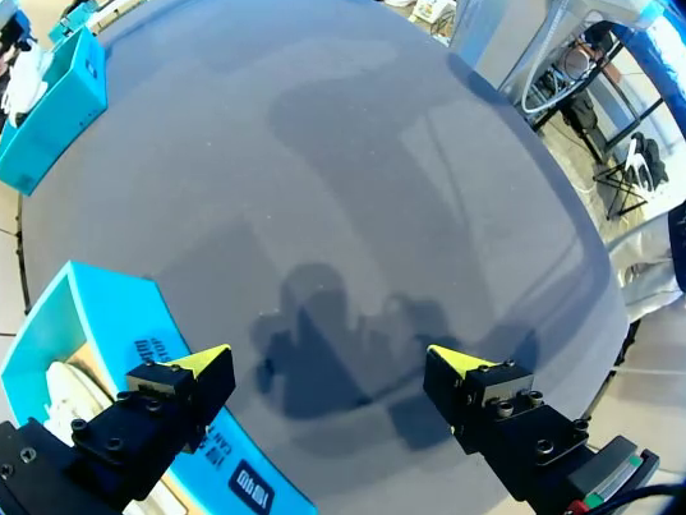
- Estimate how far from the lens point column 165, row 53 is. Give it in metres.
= 0.356
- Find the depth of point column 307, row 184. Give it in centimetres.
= 31.5
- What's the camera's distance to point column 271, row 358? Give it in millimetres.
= 274
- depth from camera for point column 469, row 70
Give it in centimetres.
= 38.2
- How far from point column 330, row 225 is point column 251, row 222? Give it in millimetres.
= 93
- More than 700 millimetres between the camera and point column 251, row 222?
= No
